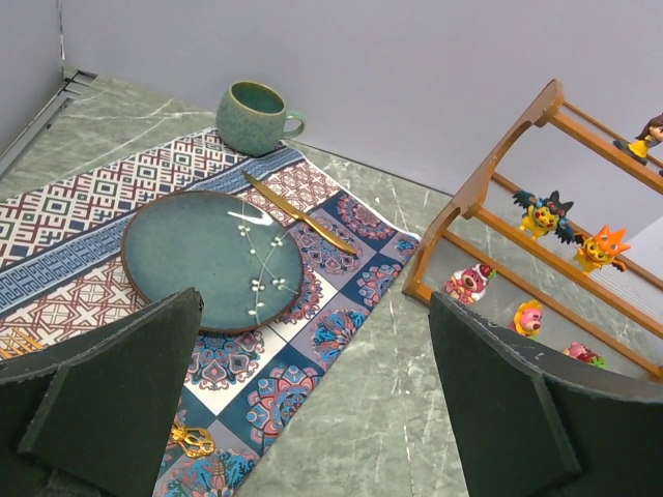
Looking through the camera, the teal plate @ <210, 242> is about 51 centimeters away.
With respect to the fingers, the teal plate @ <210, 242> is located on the left.
